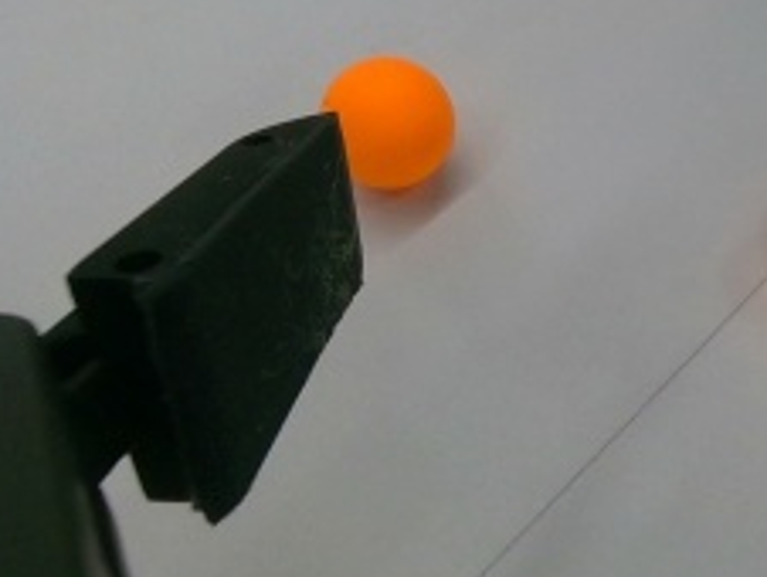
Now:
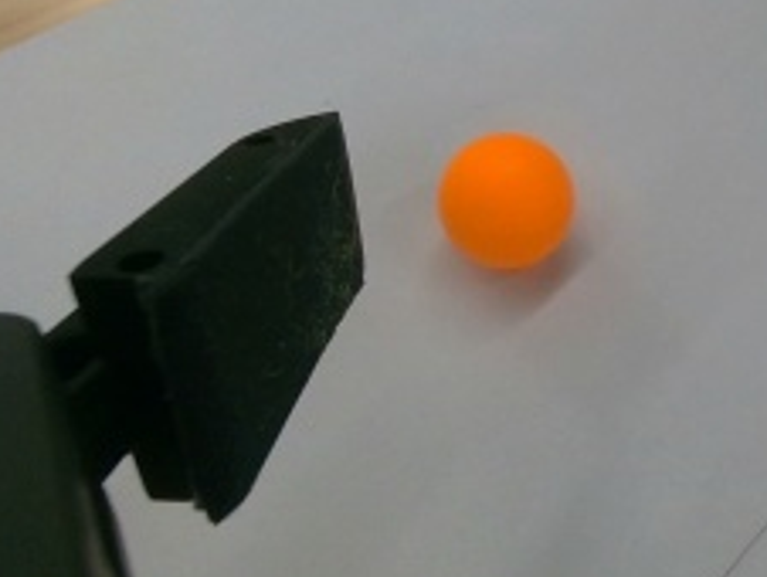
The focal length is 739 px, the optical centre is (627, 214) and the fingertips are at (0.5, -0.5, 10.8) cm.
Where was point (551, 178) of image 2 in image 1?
[433, 102]
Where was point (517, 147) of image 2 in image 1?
[399, 72]
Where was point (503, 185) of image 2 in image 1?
[385, 108]
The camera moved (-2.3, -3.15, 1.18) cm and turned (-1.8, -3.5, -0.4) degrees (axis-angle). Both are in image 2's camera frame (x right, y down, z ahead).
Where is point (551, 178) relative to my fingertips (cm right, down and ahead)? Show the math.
Same point in image 1: (433, 102)
Lens distortion: small
Corrected for the turn = (433, 102) rotated by (1.8, 3.5, 0.4) degrees = (481, 79)
Shift in y = 79 - 178 = -99 px
Pixels from centre = 79 - 214 = -135 px
Depth = (focal length · move down - pixels from centre · move ahead) / shift = (739 · (-3.15) - (-135) · 1.18) / (-99) = (-2327.85 - (-159.3)) / (-99) = -2168.55 / (-99) = 21.9 cm
Right of the camera = (x - centre x) · depth / focal length = (551 - 627) · 21.9 / 739 = -2.3 cm
Down from the camera = (y - centre y) · depth / focal length = (178 - 214) · 21.9 / 739 = -1.1 cm
From the fingertips = (right, down, depth) - fingertips = (-2.3, -1.1, 21.9) - (0.5, -0.5, 10.8) = (-2.8, -0.6, 11.1) cm
If I closed now, would that point be between the fingertips? no
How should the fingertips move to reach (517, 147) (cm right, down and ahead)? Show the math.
Same point in image 1: (399, 72)
Lens distortion: small
Corrected for the turn = (399, 72) rotated by (1.8, 3.5, 0.4) degrees = (447, 49)
Shift in y = 49 - 147 = -98 px
Pixels from centre = 49 - 214 = -165 px
Depth = (focal length · move down - pixels from centre · move ahead) / shift = (739 · (-3.15) - (-165) · 1.18) / (-98) = (-2327.85 - (-194.7)) / (-98) = -2133.15 / (-98) = 21.8 cm
Right of the camera = (x - centre x) · depth / focal length = (517 - 627) · 21.8 / 739 = -3.2 cm
Down from the camera = (y - centre y) · depth / focal length = (147 - 214) · 21.8 / 739 = -2.0 cm
From the fingertips = (right, down, depth) - fingertips = (-3.2, -2.0, 21.8) - (0.5, -0.5, 10.8) = (-3.7, -1.5, 11.0) cm
If I closed now, would that point be between the fingertips? no
